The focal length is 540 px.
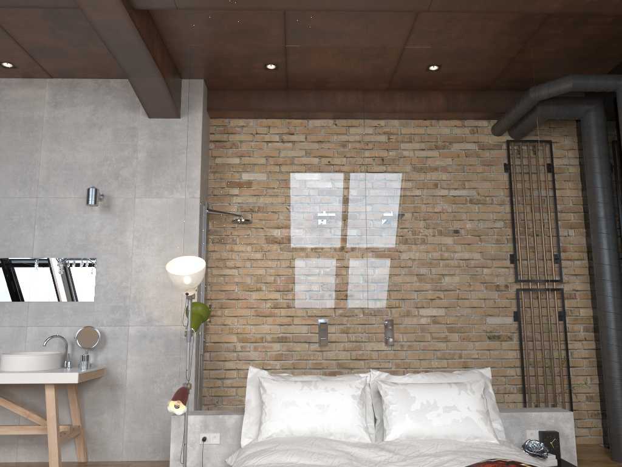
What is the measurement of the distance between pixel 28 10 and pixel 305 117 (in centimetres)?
216

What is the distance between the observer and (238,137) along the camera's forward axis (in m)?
4.28

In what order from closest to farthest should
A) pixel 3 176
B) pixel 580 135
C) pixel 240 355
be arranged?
pixel 240 355
pixel 3 176
pixel 580 135

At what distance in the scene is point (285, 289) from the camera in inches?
161

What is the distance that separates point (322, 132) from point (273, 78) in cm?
60

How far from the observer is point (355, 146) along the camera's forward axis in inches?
169

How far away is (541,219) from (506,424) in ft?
5.19

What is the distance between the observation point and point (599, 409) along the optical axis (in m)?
5.04

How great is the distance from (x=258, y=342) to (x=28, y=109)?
307cm

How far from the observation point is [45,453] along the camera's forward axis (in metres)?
4.46

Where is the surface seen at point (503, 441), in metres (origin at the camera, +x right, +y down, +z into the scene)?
(1.24, 1.34, 3.47)

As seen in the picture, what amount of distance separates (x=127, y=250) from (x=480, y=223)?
9.84ft

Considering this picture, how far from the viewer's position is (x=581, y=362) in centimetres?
511

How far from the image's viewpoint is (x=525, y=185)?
14.0 ft

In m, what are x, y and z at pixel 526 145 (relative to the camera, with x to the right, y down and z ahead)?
(1.73, -0.71, 4.33)

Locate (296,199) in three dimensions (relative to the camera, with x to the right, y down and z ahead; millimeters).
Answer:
(-116, -264, 4213)

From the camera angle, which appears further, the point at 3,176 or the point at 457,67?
the point at 3,176

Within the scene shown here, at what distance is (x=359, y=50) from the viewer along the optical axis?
14.5 feet

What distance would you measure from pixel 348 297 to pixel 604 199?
2443 millimetres

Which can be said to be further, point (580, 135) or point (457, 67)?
point (580, 135)

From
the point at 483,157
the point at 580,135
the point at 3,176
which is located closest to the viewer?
the point at 483,157

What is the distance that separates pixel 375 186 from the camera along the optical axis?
13.9 ft

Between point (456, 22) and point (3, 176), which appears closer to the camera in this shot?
point (456, 22)
